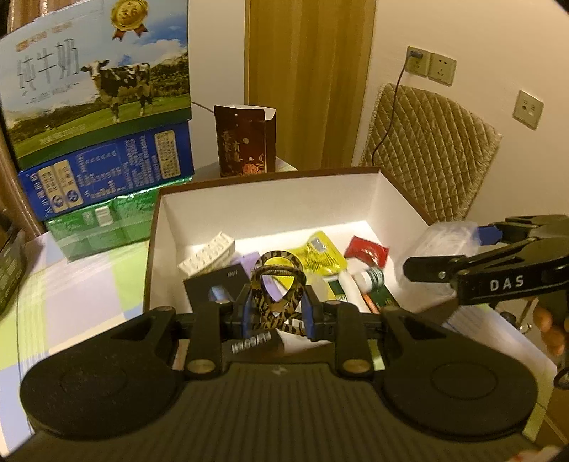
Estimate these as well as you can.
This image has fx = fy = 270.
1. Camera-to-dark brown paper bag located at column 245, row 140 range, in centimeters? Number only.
47.6
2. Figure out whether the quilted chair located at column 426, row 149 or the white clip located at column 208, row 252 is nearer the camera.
white clip
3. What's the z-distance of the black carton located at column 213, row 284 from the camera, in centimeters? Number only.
31.1
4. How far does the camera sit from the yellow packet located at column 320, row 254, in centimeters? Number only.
39.4
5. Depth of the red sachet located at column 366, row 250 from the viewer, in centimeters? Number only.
39.3
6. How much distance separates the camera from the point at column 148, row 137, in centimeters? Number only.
32.2
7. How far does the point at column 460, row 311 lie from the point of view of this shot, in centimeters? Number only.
33.1
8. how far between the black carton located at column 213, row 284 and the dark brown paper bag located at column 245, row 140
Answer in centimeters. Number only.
28.5
